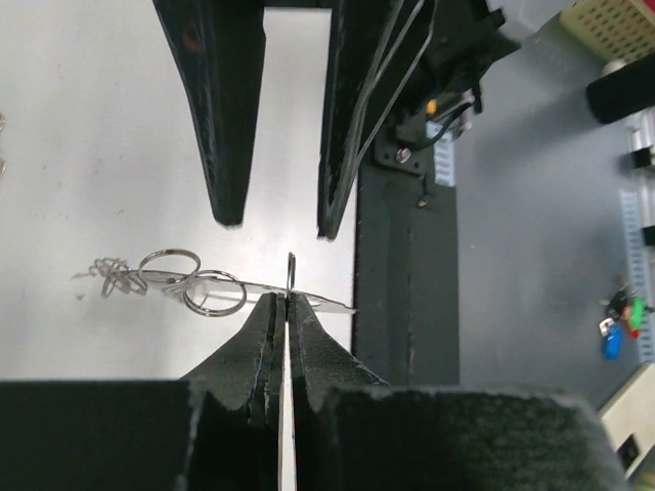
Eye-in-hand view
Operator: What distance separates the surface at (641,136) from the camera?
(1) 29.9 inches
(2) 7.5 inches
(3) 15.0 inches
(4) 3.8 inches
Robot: 1
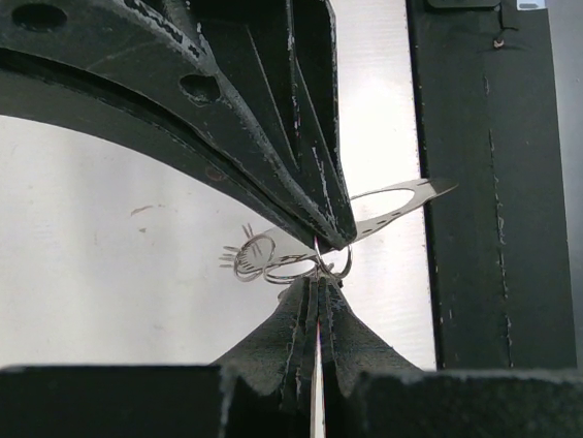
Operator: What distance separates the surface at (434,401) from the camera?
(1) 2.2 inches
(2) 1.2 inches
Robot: 2
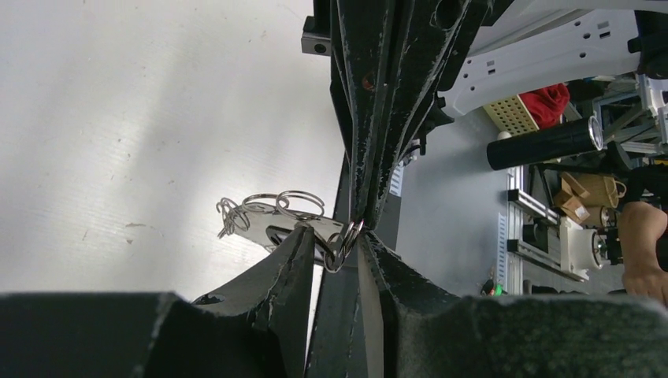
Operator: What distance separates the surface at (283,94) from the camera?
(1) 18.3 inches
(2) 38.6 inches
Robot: 1
